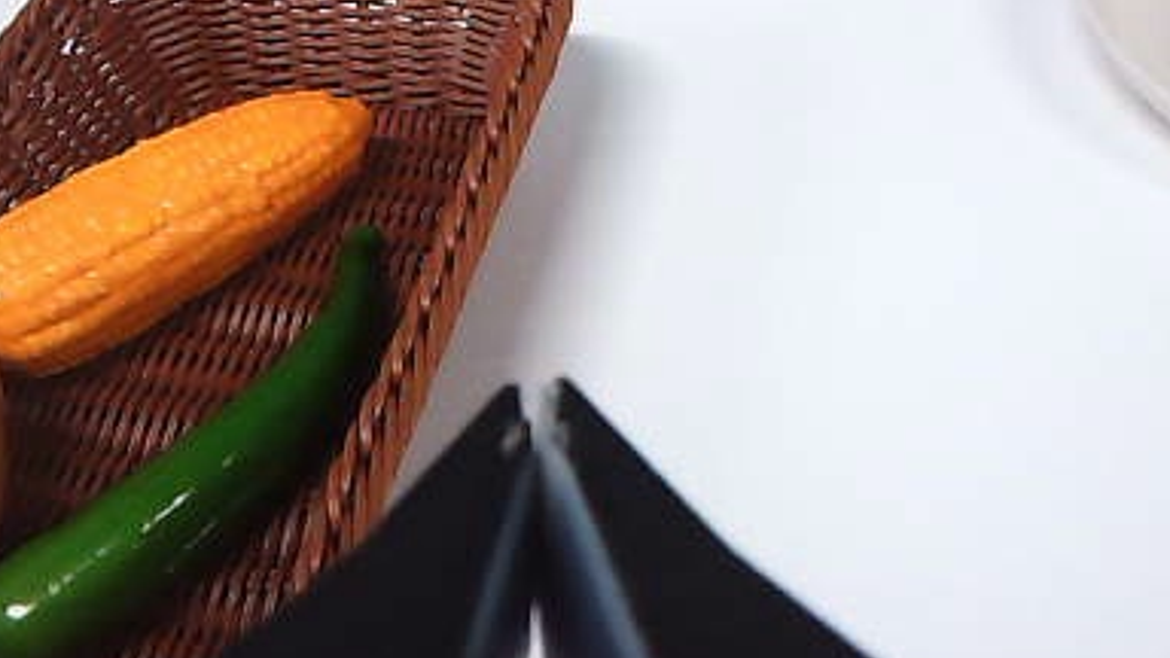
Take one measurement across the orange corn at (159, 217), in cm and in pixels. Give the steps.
Real size ≈ 4.8 cm
Endpoints: (122, 153), (201, 290)
Apparent size = sqrt((201 - 122)^2 + (290 - 153)^2) = 158 px
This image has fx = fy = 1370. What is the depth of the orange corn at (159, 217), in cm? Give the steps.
Depth = focal length * real size / apparent size = 1370 * 4.8 / 158 = 41.6 cm
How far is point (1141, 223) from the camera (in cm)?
41.5
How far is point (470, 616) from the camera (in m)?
0.086
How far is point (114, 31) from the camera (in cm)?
49.1
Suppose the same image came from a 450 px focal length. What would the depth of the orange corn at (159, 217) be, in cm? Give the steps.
Depth = focal length * real size / apparent size = 450 * 4.8 / 158 = 13.7 cm
